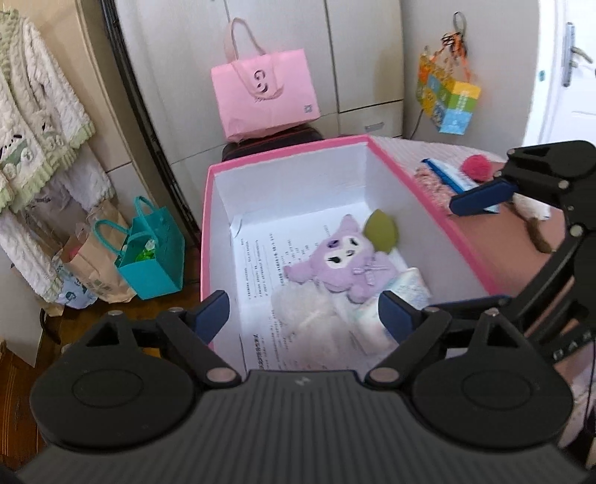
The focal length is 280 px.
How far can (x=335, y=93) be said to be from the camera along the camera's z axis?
1.013 metres

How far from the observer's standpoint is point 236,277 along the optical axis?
329 millimetres

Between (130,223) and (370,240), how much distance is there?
1144mm

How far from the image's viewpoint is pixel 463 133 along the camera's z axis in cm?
84.3

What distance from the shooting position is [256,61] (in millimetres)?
778

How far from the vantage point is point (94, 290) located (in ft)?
2.793

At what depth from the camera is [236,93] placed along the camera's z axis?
795mm

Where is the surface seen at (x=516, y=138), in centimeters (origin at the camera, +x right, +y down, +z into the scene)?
(64.5, -27.4, 61.8)

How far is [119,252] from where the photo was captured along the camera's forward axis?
33.96 inches

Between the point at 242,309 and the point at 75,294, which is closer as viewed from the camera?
the point at 242,309

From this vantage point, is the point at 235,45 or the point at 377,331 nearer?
the point at 377,331

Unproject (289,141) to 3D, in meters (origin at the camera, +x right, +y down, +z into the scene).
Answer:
(-0.038, -0.289, 0.882)

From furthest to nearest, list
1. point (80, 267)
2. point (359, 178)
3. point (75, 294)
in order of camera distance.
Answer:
point (75, 294) > point (80, 267) > point (359, 178)

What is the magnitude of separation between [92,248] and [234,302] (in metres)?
0.838

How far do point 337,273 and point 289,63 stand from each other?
78.7 centimetres

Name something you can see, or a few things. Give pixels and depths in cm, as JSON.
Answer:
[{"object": "purple plush", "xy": [346, 257], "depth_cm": 28.8}, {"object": "pink box", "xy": [298, 194], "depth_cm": 37.3}]

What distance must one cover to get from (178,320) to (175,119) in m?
0.969

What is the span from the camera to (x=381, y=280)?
10.63 inches
